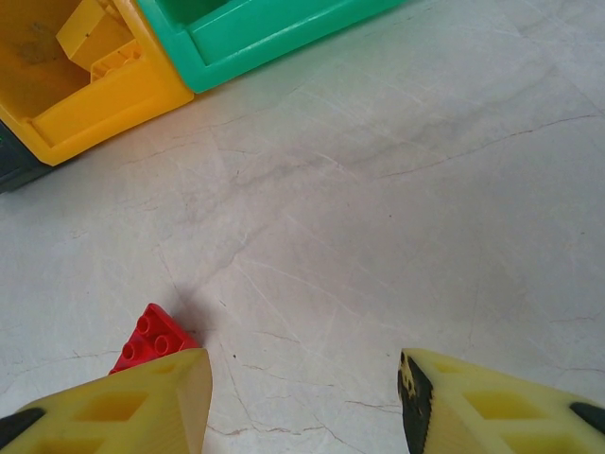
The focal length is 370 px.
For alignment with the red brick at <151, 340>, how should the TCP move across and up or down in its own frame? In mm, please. Go 75 millimeters left and 59 millimeters down.
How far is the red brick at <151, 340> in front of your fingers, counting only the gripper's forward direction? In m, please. Roughly 0.072 meters ahead of the tips.
